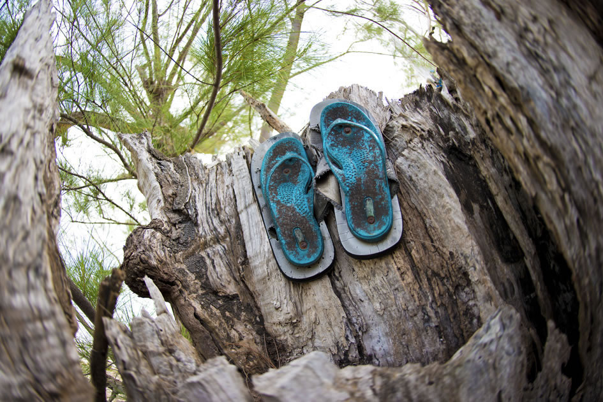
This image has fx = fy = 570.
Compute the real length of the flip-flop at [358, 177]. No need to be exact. My estimate is 0.3 meters.
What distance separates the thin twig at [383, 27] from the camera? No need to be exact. Close to 1.4 meters.
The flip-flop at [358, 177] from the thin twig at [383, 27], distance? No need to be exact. Approximately 0.6 meters.
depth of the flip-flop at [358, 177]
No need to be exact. 1.0 meters, roughly.
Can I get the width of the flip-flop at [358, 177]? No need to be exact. Approximately 0.1 meters.
